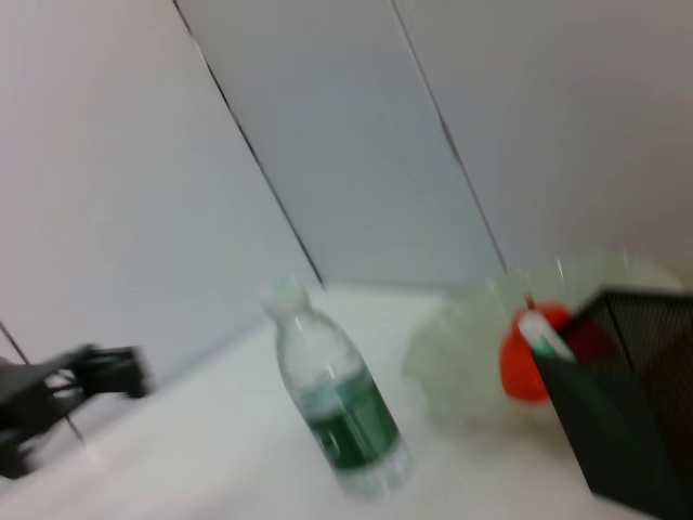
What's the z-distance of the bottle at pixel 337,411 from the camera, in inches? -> The bottle at pixel 337,411 sits about 18.3 inches away.
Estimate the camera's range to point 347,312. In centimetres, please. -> I'd say 86.9 centimetres.
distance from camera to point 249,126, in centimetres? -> Somewhere near 92.5 centimetres.
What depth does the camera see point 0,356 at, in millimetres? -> Approximately 817 millimetres.
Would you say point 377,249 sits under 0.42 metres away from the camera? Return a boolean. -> False
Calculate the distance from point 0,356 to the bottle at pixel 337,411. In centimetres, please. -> ~55.2 centimetres
